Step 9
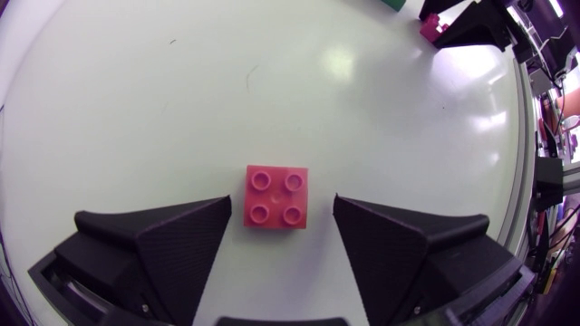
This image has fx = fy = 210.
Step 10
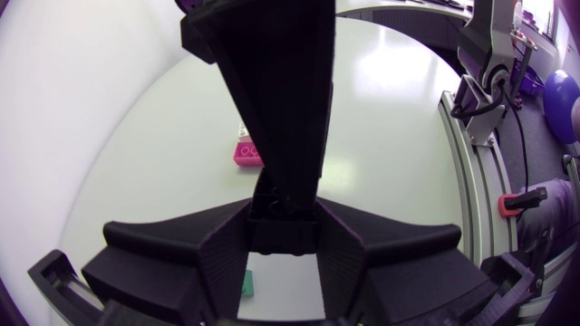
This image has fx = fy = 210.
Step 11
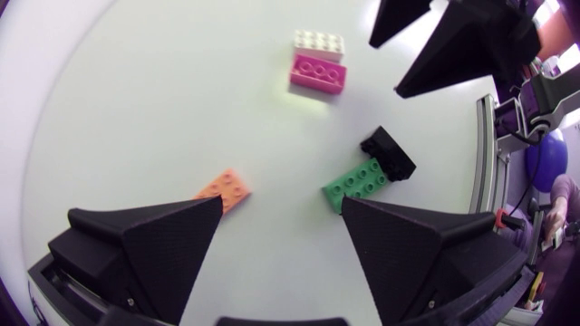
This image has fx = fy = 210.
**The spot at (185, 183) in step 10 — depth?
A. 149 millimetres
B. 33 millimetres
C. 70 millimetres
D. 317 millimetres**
D

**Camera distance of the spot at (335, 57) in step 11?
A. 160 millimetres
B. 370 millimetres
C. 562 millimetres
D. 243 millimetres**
D

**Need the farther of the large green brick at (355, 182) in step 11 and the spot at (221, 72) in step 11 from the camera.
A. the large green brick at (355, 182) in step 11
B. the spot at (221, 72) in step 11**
B

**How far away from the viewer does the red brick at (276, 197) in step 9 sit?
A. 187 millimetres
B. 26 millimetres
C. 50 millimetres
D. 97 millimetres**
D

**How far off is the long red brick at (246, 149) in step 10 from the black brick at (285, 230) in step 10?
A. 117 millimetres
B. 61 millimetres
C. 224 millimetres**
C

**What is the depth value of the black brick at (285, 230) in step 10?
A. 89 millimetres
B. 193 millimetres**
A

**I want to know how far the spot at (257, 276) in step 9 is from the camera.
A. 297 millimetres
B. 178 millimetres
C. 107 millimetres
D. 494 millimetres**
C

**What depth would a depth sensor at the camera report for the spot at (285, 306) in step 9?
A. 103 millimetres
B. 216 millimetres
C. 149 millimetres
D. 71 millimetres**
A

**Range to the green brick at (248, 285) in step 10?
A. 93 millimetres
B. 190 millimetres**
B

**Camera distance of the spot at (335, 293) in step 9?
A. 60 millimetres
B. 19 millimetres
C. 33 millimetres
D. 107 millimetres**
D

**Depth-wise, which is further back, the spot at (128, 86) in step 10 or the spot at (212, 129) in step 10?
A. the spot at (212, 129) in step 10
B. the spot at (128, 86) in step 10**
B

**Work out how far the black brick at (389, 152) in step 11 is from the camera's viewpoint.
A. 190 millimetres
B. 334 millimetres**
A

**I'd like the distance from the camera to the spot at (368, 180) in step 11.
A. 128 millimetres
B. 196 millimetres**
B

